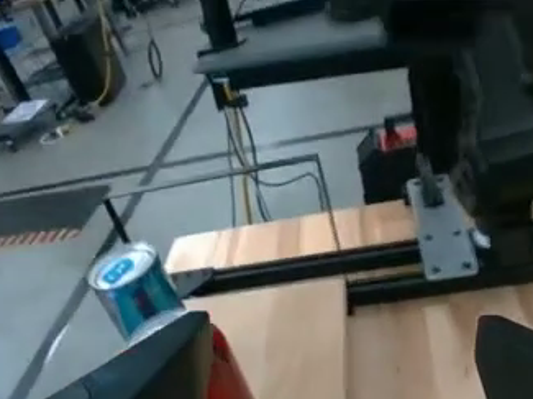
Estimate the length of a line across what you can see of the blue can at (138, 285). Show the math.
Real span ≈ 4.9 cm
Edges: (103, 307), (163, 270)
Span in pixels = √((163 − 103)² + (307 − 270)²) = 70 px
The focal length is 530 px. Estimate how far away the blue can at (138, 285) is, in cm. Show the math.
Depth = focal length × real span ÷ span in pixels = 530 × 4.9 ÷ 70 = 37.1 cm
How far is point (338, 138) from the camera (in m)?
2.840
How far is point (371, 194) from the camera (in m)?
1.738
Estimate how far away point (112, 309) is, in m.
0.375
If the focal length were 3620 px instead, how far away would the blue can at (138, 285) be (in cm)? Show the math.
Depth = focal length × real span ÷ span in pixels = 3620 × 4.9 ÷ 70 = 253.4 cm
